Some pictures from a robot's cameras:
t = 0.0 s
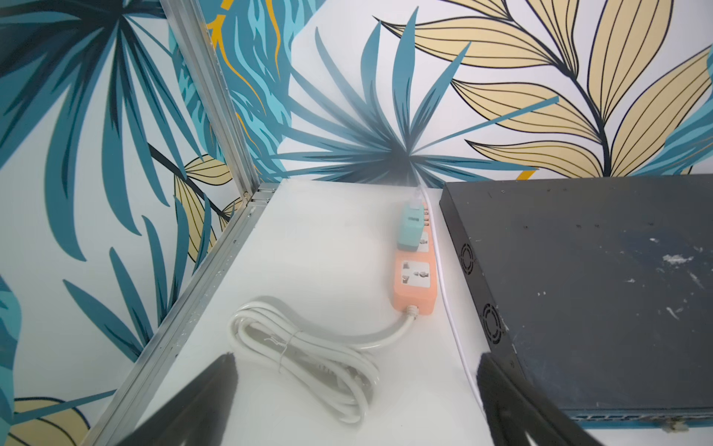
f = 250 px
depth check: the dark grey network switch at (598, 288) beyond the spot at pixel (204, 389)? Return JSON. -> {"value": true}
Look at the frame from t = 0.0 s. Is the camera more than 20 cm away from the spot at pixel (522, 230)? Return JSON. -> {"value": true}
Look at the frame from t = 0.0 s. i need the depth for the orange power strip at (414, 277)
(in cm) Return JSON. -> {"value_cm": 29.2}
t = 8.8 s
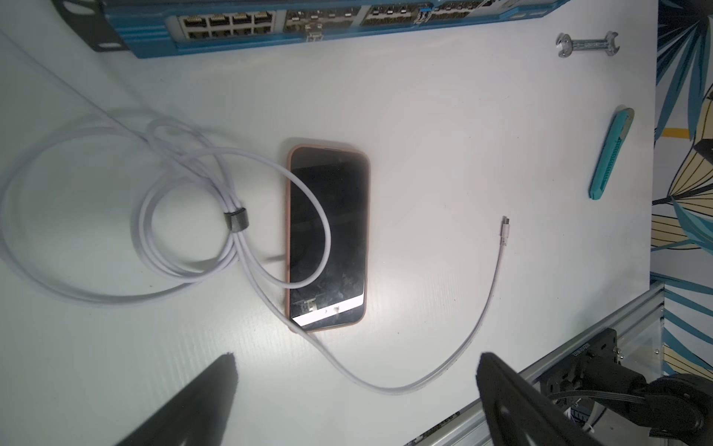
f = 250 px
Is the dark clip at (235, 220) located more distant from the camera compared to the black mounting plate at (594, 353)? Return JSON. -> {"value": false}
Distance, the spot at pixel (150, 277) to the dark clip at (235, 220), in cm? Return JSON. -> {"value_cm": 6.9}
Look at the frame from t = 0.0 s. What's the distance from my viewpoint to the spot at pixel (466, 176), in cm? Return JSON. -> {"value_cm": 45.3}
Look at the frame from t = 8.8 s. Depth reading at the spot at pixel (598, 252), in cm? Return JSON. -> {"value_cm": 41.8}
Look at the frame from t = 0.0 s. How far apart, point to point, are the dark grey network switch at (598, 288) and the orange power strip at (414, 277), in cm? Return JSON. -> {"value_cm": 18.8}
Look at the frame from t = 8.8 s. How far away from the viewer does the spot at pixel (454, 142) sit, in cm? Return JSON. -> {"value_cm": 27.8}
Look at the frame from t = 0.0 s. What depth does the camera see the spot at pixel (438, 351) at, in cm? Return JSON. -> {"value_cm": 26.4}
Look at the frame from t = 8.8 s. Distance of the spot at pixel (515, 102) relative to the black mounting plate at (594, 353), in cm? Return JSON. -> {"value_cm": 39.8}
